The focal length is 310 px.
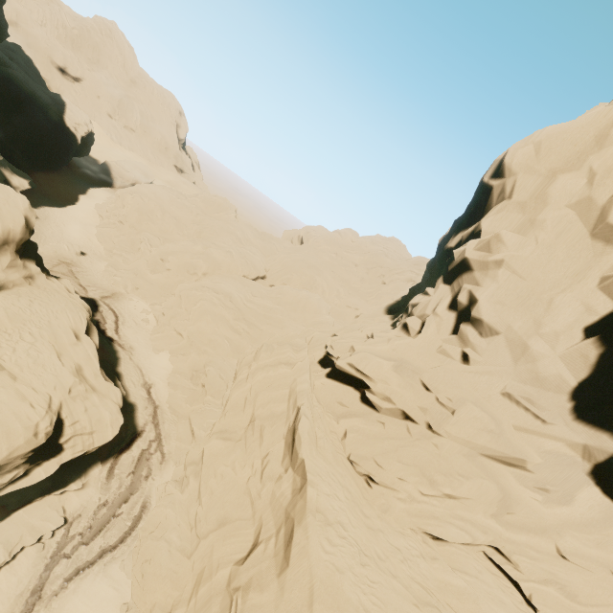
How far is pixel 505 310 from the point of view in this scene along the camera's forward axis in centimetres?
1194

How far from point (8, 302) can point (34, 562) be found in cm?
1605

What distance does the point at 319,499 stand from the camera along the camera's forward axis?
10.1 meters

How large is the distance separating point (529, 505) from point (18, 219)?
1410 inches

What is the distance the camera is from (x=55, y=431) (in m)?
17.9

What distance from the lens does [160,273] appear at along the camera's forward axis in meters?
43.8

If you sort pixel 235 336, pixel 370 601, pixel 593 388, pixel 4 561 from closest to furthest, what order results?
1. pixel 370 601
2. pixel 593 388
3. pixel 4 561
4. pixel 235 336

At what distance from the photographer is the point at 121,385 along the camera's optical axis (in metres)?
28.0

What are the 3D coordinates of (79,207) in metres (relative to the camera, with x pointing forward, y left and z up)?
(52.97, 39.15, 17.13)

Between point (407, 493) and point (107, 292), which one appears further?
point (107, 292)

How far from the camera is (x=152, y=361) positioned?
33.8m

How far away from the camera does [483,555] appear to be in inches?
518

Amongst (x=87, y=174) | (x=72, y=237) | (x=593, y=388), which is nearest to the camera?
(x=593, y=388)

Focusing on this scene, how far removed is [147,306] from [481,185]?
40.3 metres

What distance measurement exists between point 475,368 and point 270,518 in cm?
1034

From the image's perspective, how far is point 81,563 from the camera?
19.0 m

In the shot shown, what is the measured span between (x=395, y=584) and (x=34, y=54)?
388ft

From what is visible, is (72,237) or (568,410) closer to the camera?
(568,410)

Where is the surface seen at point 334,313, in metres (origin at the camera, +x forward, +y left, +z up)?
(46.19, -4.26, -1.08)

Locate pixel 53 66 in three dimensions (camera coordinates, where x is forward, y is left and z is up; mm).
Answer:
(77875, 64369, 60962)

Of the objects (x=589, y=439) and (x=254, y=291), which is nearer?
(x=589, y=439)

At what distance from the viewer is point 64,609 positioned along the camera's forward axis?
17.4 meters

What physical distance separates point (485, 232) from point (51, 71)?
112m
